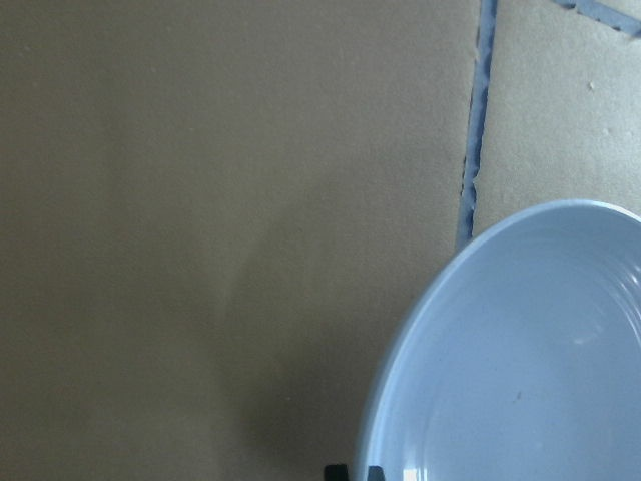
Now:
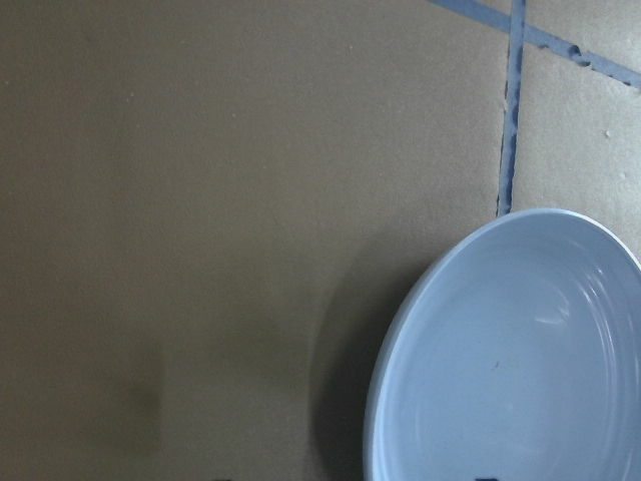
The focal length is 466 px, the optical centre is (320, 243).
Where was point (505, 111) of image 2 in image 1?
[476, 61]
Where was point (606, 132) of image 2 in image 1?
[590, 84]
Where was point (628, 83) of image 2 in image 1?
[618, 28]
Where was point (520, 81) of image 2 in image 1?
[494, 27]
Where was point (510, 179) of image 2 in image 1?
[479, 138]
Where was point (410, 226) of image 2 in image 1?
[364, 192]
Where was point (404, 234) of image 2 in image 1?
[357, 201]
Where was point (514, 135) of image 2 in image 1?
[485, 89]
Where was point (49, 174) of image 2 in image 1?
out of view
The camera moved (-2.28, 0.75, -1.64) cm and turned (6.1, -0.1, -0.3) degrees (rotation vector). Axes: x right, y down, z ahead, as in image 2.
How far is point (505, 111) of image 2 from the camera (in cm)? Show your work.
Match in image 1: (476, 61)
Lens distortion: small
Without the rotation = (476, 61) rotated by (-6.1, 0.1, 0.3) degrees = (472, 117)
Parallax in x = 472 - 505 = -33 px
Pixels from centre = 472 - 320 = 152 px
Depth = (focal length · move right - pixels from centre · move ahead) / parallax = (466 · (-2.28) - 152 · (-1.64)) / (-33) = (-1062.48 - (-249.28)) / (-33) = -813.2 / (-33) = 24.6 cm
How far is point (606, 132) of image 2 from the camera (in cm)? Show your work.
Match in image 1: (590, 84)
Lens distortion: small
Without the rotation = (590, 84) rotated by (-6.1, 0.1, 0.3) degrees = (584, 139)
Parallax in x = 584 - 606 = -22 px
Pixels from centre = 584 - 320 = 264 px
Depth = (focal length · move right - pixels from centre · move ahead) / parallax = (466 · (-2.28) - 264 · (-1.64)) / (-22) = (-1062.48 - (-432.96)) / (-22) = -629.52 / (-22) = 28.6 cm
